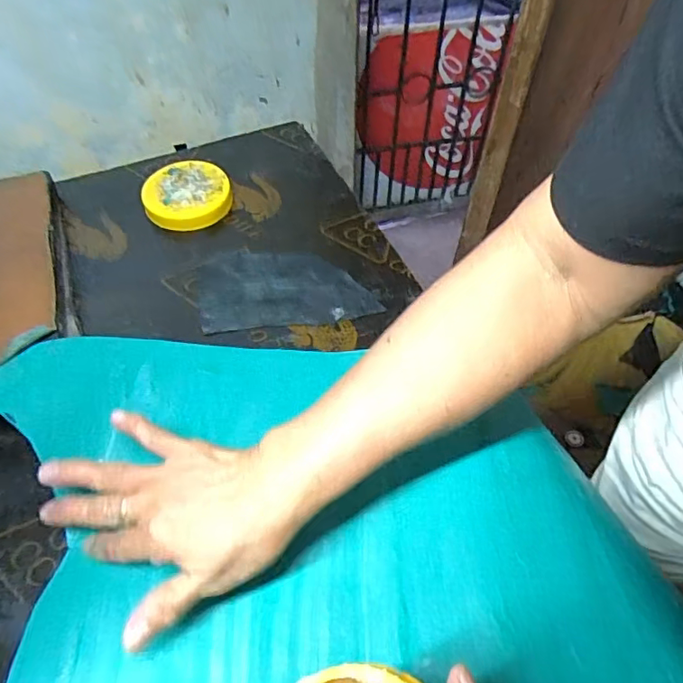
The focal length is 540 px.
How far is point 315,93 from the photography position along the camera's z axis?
118.0cm

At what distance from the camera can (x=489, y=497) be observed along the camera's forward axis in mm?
375

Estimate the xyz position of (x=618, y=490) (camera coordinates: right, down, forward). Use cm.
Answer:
(29.2, 15.7, 56.8)

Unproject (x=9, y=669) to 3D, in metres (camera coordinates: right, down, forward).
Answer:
(-0.197, 0.195, 0.321)

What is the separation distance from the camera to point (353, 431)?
0.31m

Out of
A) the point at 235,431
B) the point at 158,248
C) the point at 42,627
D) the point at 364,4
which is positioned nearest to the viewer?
the point at 42,627

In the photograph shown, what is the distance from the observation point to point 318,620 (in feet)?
1.12

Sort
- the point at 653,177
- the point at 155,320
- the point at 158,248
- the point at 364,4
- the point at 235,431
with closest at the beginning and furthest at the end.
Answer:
the point at 653,177, the point at 235,431, the point at 155,320, the point at 158,248, the point at 364,4

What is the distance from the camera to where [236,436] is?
41.7cm

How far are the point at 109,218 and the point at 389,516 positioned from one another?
0.43 meters

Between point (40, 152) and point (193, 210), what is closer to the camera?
point (193, 210)

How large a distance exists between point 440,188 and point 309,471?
5.272ft

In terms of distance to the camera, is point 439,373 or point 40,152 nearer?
point 439,373

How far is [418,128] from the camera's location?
5.129ft

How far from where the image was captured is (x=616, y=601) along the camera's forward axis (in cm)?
34.4

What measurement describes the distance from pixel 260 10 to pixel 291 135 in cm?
53.7

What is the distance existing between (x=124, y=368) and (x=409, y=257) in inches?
52.18

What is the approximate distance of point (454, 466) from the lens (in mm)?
390

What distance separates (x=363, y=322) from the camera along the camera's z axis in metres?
0.49

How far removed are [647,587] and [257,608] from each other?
26.0 centimetres

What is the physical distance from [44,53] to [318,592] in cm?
100.6

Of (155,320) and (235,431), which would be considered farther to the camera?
(155,320)

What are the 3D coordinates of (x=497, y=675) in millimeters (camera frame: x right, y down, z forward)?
(92, 196, 318)
